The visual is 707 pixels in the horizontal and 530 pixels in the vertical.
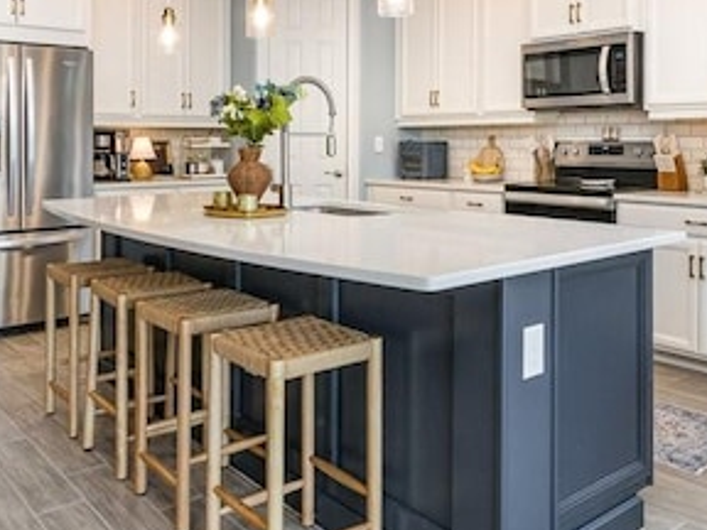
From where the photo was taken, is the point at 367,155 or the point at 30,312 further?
the point at 367,155

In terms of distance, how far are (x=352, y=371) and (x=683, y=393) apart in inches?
80.3

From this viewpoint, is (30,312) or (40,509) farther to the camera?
(30,312)

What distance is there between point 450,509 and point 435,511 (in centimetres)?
6

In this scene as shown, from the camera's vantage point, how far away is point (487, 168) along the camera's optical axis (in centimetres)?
530

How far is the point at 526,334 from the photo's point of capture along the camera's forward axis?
6.34 feet

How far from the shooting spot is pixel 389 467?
2.25m

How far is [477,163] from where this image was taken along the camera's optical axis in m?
5.36

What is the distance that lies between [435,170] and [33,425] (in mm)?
3387

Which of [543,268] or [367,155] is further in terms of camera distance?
[367,155]

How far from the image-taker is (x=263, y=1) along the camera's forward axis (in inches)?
113

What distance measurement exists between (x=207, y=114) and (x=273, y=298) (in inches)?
135

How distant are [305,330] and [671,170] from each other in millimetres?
3060

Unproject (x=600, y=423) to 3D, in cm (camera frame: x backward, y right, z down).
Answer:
(-228, 73, 45)

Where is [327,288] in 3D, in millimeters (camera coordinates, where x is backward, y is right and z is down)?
(-2394, -81, 64)

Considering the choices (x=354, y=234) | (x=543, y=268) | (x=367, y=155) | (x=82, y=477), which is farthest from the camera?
(x=367, y=155)

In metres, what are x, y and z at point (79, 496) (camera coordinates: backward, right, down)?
(-2.65, -0.92, 0.76)

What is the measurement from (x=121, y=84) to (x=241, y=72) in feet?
3.05

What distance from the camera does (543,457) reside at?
200cm

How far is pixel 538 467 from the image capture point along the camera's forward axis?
1.99 metres

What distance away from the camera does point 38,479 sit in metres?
2.77

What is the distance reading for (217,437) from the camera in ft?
7.07

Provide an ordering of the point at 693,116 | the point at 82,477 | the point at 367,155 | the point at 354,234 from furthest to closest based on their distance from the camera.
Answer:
the point at 367,155 → the point at 693,116 → the point at 82,477 → the point at 354,234
